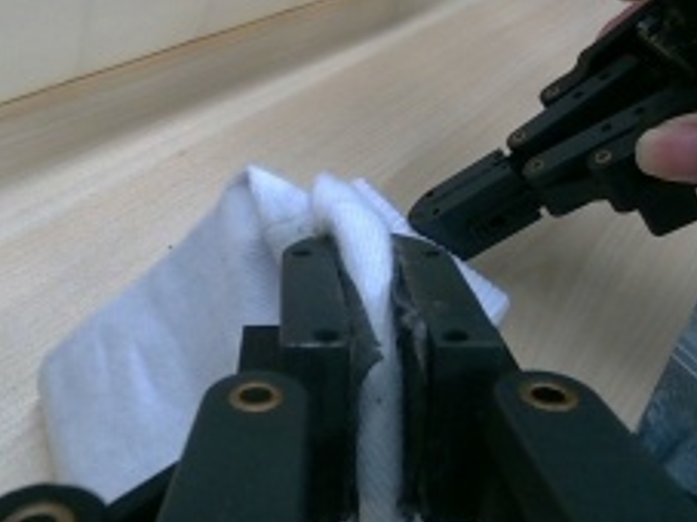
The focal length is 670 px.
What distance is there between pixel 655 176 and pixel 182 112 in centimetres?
16.6

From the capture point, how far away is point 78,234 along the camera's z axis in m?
0.21

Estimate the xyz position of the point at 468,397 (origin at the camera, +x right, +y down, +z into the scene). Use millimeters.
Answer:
(13, 15, 76)

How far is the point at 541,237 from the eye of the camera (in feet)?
0.99

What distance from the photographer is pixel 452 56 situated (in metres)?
0.35

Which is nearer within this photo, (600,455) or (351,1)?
(600,455)

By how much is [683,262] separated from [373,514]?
30.2cm

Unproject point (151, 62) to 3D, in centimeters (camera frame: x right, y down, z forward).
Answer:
(-7.9, -7.9, 26.0)

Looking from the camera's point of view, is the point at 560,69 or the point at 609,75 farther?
the point at 560,69

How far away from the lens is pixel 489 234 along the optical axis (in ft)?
0.75

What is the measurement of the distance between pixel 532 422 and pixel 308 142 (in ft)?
0.72

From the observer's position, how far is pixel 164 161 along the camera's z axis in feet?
0.78

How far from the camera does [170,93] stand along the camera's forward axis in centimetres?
25.6

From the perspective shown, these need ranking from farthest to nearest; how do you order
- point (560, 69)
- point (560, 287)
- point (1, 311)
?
point (560, 69), point (560, 287), point (1, 311)

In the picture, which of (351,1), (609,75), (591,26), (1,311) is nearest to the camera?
(1,311)

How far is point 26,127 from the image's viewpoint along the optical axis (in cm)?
21.9

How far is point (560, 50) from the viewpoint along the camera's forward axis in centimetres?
40.8

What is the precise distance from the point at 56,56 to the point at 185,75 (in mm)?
60

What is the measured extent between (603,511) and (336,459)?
33 mm

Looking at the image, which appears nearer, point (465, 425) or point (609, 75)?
point (465, 425)

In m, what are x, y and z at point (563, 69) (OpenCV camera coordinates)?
(0.125, -0.113, 0.396)

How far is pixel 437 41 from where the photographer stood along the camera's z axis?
14.03 inches

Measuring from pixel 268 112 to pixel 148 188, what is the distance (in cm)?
6.9
